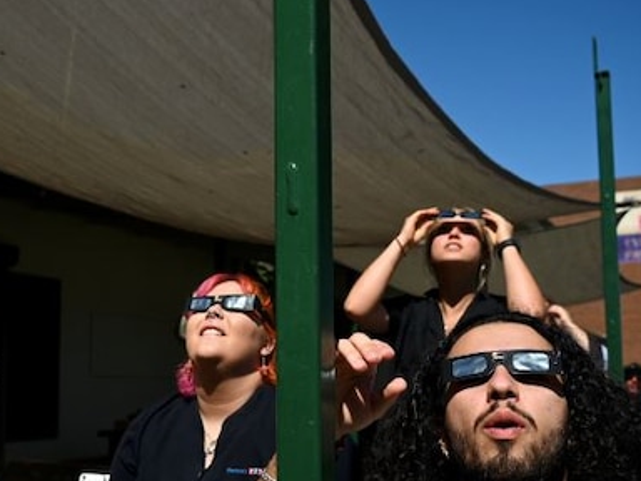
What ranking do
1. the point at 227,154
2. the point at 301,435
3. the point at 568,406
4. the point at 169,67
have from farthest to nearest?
the point at 227,154 → the point at 169,67 → the point at 568,406 → the point at 301,435

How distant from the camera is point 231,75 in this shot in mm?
3927

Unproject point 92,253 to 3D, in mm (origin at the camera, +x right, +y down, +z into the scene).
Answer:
(-2362, 120, 8556)

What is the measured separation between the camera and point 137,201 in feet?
21.0

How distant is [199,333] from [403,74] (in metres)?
2.17

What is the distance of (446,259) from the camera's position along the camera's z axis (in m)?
2.54

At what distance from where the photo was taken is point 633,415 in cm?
181

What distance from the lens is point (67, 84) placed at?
3.90 meters

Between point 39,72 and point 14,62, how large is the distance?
0.45 feet

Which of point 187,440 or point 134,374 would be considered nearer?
point 187,440

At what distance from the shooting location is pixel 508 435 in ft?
5.09

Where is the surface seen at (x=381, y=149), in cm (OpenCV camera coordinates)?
(32, -50, 496)

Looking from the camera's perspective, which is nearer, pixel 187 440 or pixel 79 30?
pixel 187 440

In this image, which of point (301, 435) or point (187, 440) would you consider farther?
point (187, 440)

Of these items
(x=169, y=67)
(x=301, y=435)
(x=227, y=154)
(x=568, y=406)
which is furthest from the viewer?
(x=227, y=154)

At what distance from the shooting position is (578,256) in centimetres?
838

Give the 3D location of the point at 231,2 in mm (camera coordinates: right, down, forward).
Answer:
(-355, -919, 3346)

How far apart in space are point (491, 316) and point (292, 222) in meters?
0.74

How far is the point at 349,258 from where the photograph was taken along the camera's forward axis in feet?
27.5

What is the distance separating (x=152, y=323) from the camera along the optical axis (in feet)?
31.2

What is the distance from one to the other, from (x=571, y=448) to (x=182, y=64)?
265 centimetres

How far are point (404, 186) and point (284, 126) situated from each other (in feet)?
15.2

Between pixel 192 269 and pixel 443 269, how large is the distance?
25.3 ft
